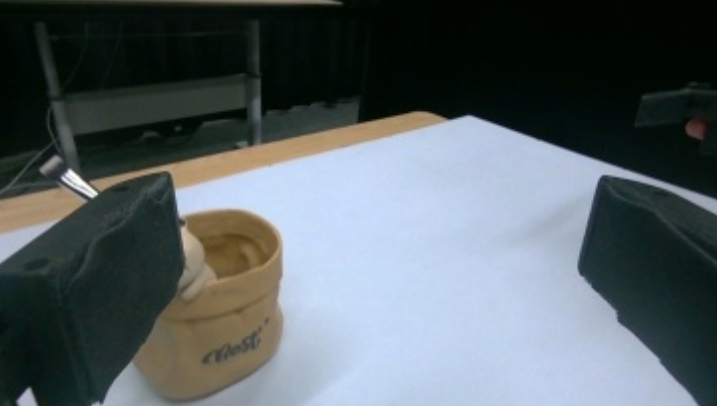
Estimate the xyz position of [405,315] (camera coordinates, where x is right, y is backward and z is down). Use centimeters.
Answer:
(3.3, -30.5, 8.0)

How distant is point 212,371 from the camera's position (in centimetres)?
22.1

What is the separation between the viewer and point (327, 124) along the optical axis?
99.12 inches

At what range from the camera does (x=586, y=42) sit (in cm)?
100.1

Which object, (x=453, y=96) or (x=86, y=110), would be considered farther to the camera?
(x=86, y=110)

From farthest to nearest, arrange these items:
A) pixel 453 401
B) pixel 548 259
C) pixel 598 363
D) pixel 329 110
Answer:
pixel 329 110 > pixel 548 259 > pixel 598 363 > pixel 453 401

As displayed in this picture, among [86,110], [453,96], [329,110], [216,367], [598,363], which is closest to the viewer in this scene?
[216,367]

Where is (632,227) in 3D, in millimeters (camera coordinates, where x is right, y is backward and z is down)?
(43, -69, 4)

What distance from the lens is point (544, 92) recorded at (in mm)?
1108

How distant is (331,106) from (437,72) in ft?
4.91

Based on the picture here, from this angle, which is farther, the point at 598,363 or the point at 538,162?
the point at 538,162

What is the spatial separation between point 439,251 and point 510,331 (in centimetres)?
9.8

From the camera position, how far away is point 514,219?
1.463ft

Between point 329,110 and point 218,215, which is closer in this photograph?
point 218,215

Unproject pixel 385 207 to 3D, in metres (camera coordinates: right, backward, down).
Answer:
(0.027, -0.440, 0.005)

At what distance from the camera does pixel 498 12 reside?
1177 mm

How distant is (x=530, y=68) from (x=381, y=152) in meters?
0.75

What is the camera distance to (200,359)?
0.703ft

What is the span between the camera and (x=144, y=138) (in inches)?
83.53

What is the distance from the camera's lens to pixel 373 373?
0.26 meters

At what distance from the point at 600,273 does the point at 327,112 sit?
2716mm

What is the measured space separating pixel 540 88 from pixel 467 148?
0.62 meters

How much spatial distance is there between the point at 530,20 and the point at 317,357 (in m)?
1.11
